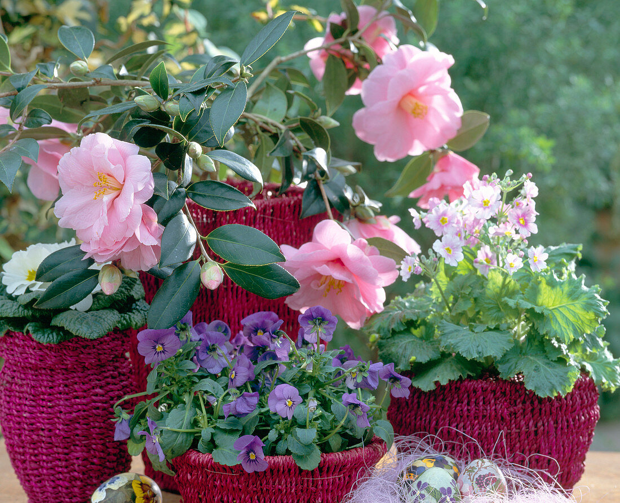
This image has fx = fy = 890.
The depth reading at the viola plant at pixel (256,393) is 68.1 centimeters.
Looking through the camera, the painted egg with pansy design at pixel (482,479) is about 69.3 centimeters away.
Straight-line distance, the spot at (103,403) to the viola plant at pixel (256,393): 14.1 centimeters.
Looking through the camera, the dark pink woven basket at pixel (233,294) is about 79.2 centimeters away.
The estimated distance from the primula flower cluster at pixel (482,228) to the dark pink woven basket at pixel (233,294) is 22.7 centimeters.
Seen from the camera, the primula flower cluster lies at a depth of 77.6 centimeters.
